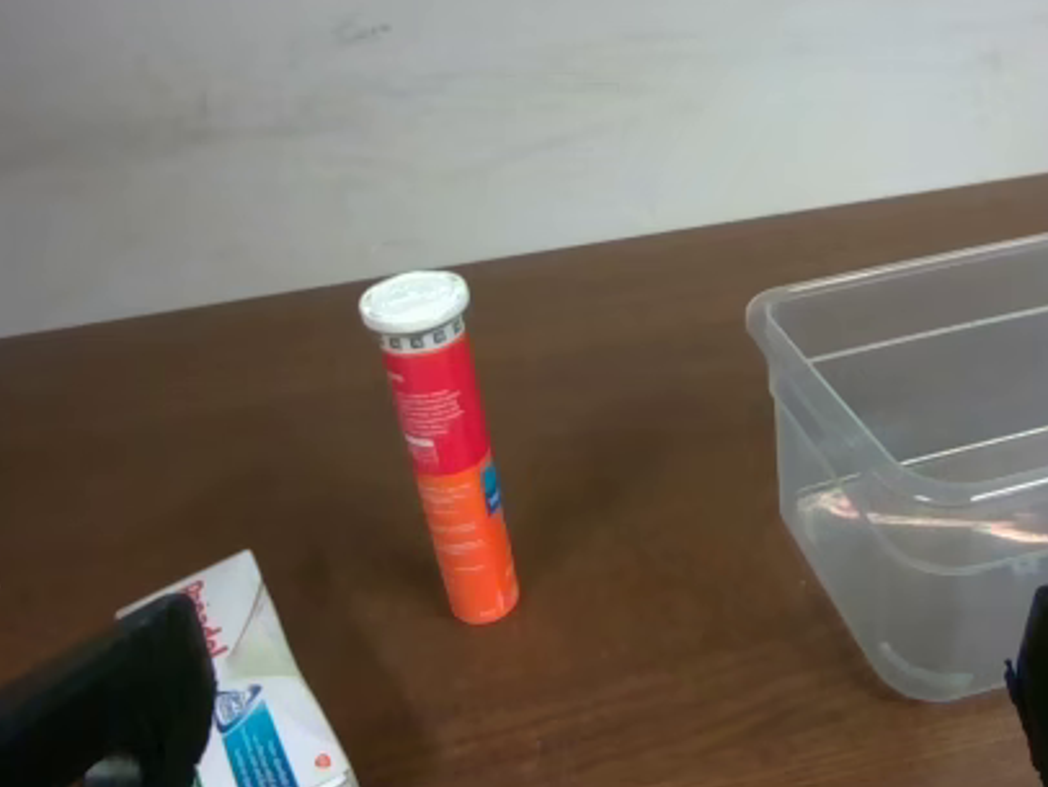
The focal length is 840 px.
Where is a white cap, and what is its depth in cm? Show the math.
Location: (416, 300)
Edge pixels: (363, 319), (465, 285)
Size in pixels = √((465 - 363)² + (319 - 285)²) = 108 px
Actual size ≈ 3.4 cm
Distance = focal length · actual size / size in pixels = 840 · 3.4 / 108 = 26.4 cm
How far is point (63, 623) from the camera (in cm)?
34.3
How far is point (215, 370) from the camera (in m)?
0.52
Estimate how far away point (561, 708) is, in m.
0.29
